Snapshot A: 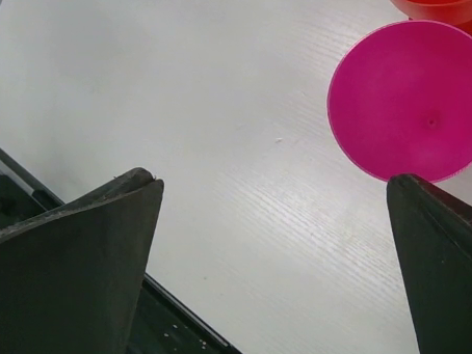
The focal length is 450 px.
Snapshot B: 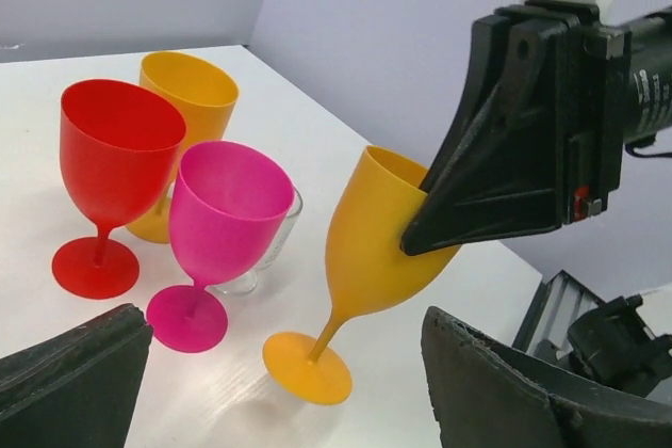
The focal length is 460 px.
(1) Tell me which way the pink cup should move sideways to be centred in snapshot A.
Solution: left
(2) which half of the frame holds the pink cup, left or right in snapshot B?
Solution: left
